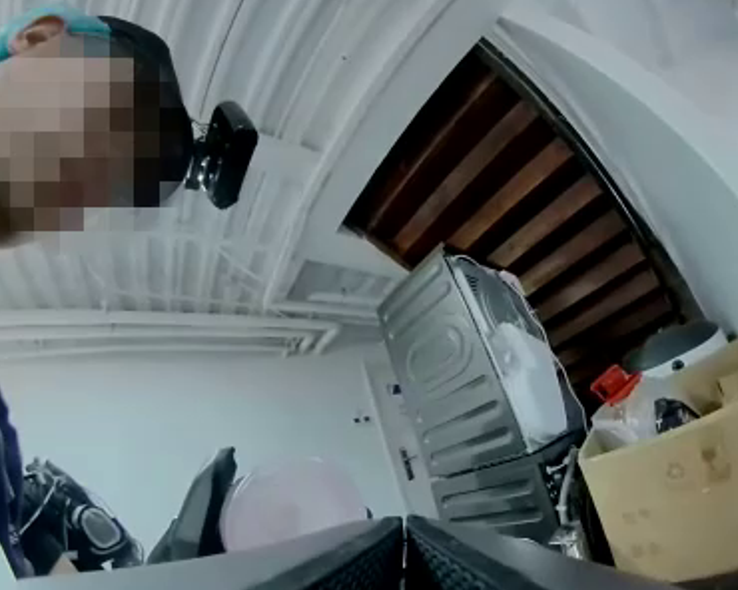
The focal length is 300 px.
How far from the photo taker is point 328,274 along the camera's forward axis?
2.333 metres

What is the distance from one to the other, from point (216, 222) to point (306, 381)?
4.954 feet

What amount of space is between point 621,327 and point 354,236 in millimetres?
2097

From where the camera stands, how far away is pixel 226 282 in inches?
89.50

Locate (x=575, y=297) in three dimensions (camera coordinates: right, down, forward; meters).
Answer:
(1.424, -0.034, 1.822)

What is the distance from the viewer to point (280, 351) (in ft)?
8.573

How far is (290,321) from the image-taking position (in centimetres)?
240.3

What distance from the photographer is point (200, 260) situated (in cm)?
203.1

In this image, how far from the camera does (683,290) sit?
1550mm

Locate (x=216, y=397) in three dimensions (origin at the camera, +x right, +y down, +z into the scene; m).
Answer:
(-1.233, 0.764, 2.192)

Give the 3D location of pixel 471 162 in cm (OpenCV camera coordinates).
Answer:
(54.9, -75.8, 160.8)

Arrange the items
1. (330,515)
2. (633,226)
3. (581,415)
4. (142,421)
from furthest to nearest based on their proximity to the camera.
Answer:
(142,421) > (633,226) > (581,415) > (330,515)

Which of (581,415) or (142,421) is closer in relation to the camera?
(581,415)

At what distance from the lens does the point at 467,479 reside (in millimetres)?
896

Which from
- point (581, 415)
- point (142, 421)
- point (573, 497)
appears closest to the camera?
point (573, 497)

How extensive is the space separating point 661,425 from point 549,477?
396 millimetres

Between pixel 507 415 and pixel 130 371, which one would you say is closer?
pixel 507 415

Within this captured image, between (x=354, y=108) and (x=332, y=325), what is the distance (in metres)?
1.698

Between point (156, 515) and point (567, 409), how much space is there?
2.511m

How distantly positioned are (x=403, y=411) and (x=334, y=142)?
2.415 meters

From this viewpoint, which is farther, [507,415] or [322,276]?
[322,276]

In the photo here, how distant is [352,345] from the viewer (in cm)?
307.5

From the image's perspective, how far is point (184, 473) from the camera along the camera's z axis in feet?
5.730
